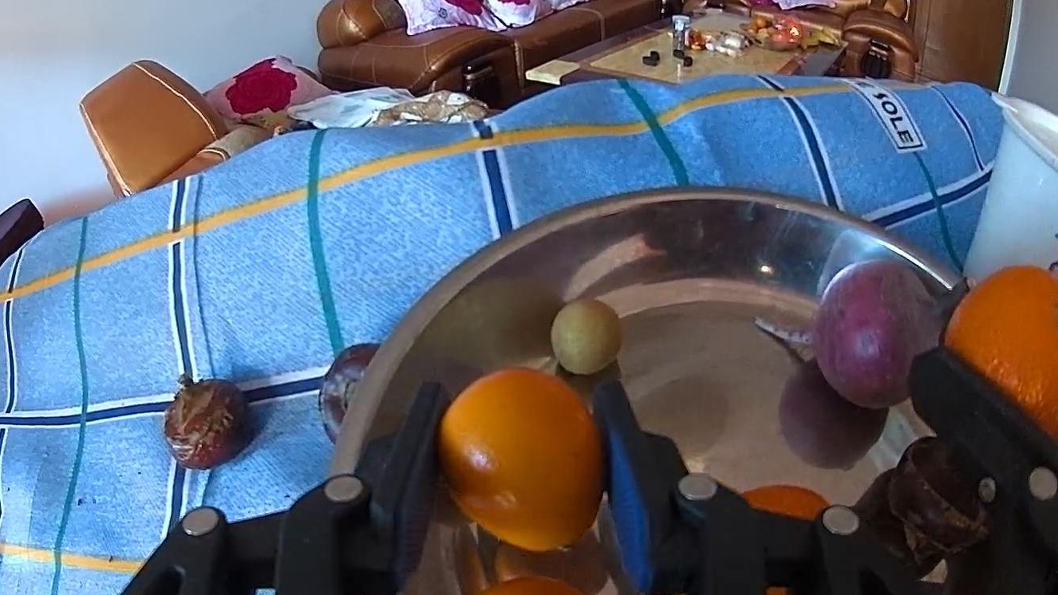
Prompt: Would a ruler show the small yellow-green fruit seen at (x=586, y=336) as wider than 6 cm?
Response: No.

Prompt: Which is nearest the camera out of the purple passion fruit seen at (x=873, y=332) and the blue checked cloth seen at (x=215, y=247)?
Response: The purple passion fruit.

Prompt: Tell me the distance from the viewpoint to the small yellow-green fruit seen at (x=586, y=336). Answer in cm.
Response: 16.8 cm.

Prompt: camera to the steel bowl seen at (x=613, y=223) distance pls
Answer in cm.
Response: 18.9 cm.

